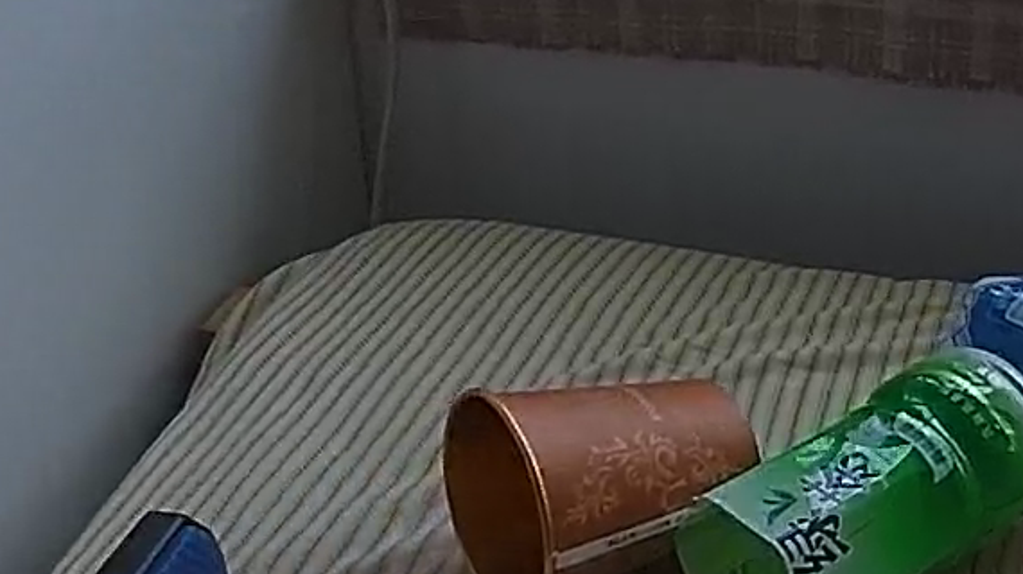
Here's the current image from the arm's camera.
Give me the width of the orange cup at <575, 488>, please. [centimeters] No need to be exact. 6 centimeters
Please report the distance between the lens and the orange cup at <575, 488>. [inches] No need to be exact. 12 inches
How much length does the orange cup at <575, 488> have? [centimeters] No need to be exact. 10 centimeters
